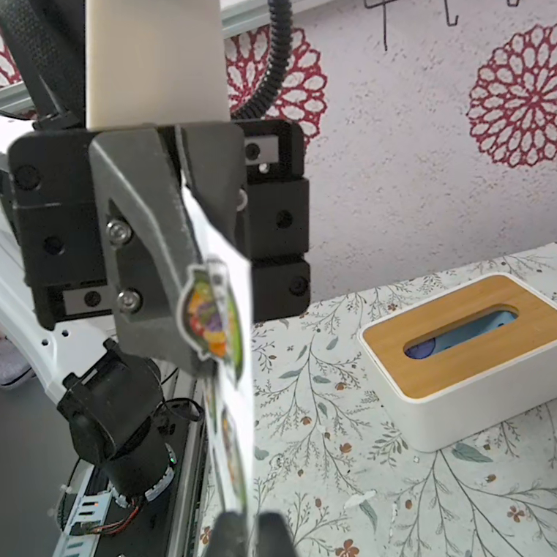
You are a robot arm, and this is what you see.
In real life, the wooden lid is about 17.0 cm long.
